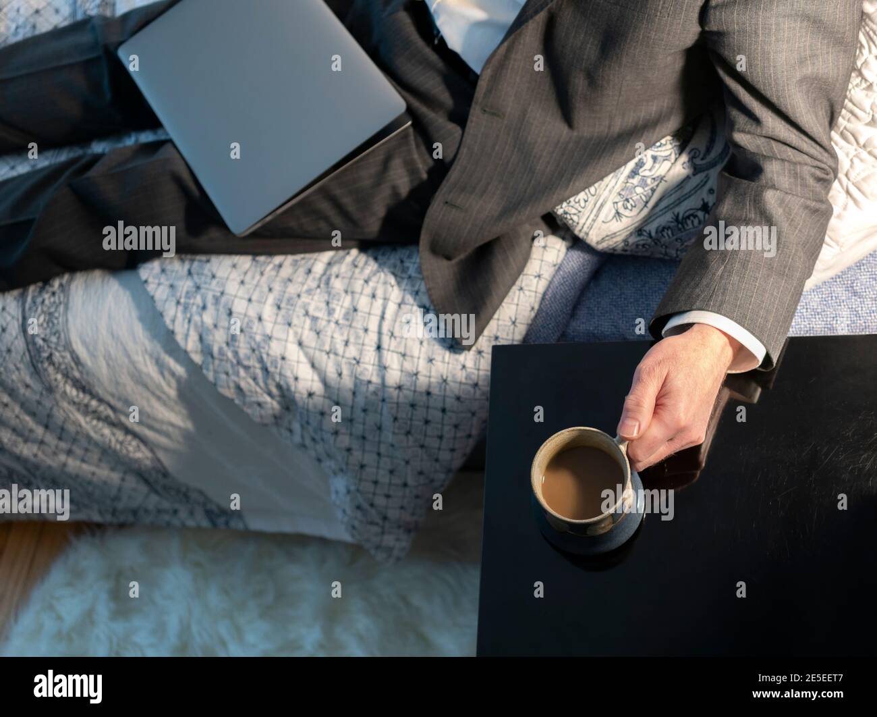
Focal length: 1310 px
true width of the ceramic coffee mug at 573,442 - 0.1 metres
the blue paisley pattern pillow at 654,195 camera distance - 1.4 metres
